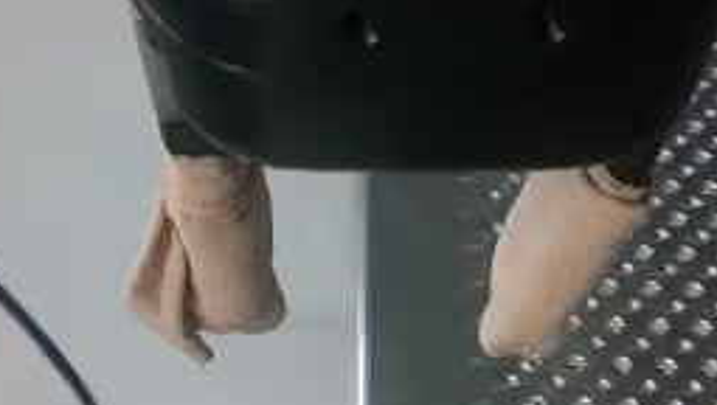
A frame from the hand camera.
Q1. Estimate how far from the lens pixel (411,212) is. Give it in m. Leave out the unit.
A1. 0.421

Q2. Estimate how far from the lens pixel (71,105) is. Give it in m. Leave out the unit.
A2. 0.462

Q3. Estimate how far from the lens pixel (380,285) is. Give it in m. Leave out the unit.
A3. 0.396

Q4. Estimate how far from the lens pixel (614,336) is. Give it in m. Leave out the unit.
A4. 0.388

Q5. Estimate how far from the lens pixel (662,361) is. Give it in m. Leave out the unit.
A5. 0.384

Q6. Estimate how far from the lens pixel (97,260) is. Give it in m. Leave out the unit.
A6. 0.406

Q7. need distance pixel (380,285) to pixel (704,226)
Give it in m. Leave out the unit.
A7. 0.165

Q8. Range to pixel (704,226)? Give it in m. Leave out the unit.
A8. 0.426

